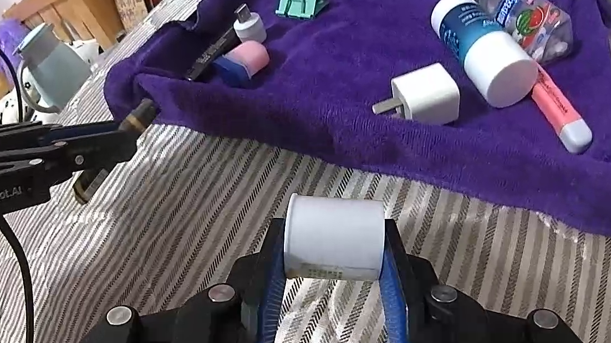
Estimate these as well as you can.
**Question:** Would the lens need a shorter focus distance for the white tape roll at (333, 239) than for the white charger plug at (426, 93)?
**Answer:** yes

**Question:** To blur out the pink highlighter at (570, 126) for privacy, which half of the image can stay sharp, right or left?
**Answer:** left

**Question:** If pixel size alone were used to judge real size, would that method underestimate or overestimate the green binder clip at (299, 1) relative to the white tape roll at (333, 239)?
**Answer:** underestimate

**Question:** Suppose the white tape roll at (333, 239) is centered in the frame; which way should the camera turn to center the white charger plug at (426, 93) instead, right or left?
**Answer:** right

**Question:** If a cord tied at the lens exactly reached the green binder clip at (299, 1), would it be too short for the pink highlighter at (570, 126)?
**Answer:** no

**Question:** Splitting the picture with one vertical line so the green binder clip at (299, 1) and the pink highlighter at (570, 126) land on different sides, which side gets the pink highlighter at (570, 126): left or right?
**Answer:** right

